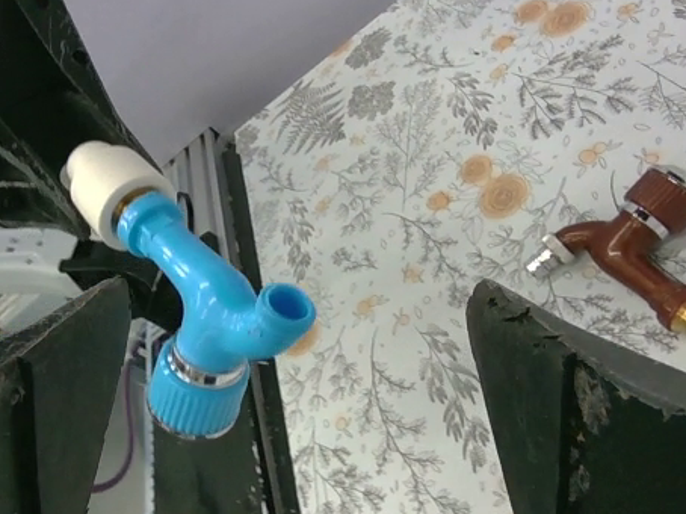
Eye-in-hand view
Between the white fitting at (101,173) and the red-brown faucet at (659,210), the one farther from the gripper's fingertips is the red-brown faucet.
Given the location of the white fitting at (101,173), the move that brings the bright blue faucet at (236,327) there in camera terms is 63 millimeters left, 58 millimeters up and 45 millimeters forward.
